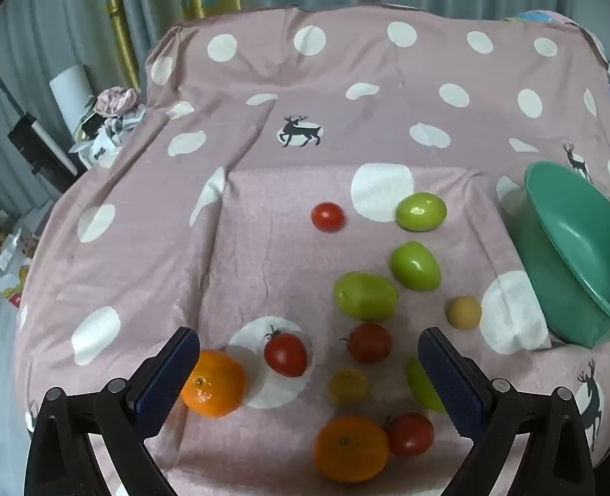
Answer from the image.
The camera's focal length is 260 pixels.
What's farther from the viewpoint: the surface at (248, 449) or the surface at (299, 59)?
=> It's the surface at (299, 59).
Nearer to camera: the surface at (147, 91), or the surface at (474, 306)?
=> Going with the surface at (474, 306).
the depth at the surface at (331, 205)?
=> The depth is 9.4 inches.
